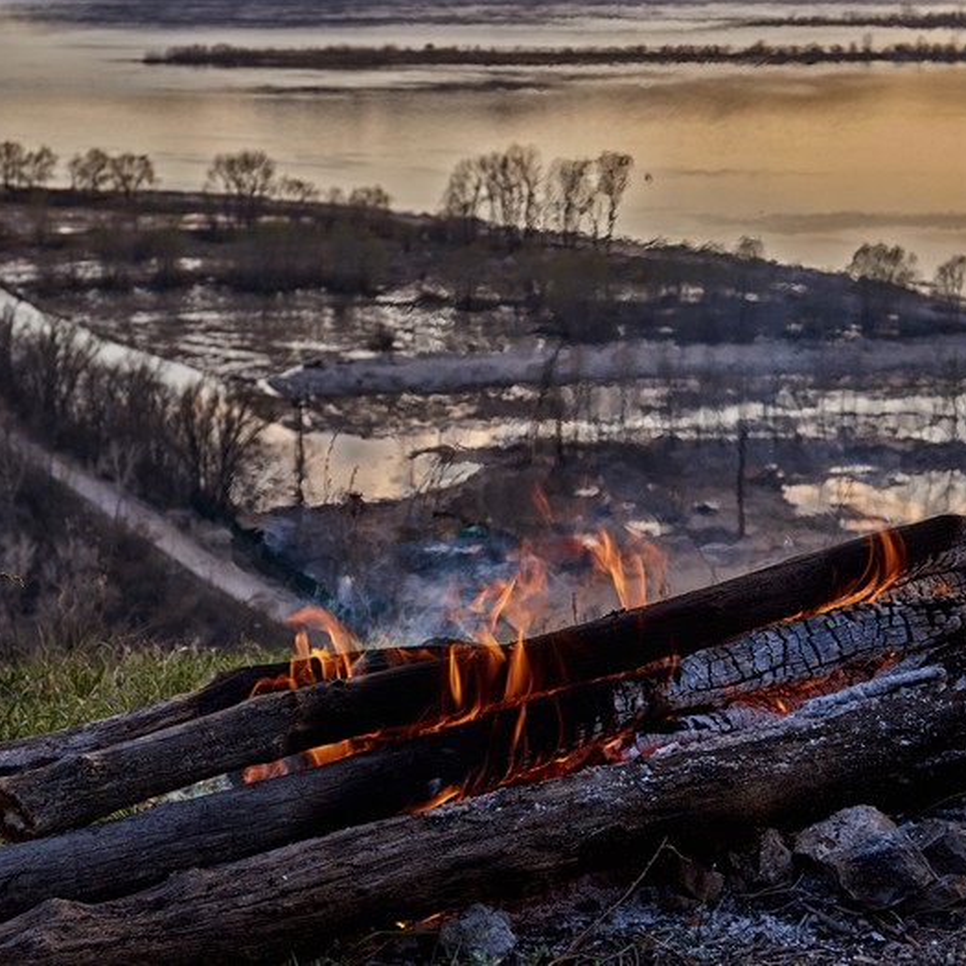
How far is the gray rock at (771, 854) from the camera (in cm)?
437.1
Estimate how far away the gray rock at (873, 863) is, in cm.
424.6
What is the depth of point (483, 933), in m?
4.115
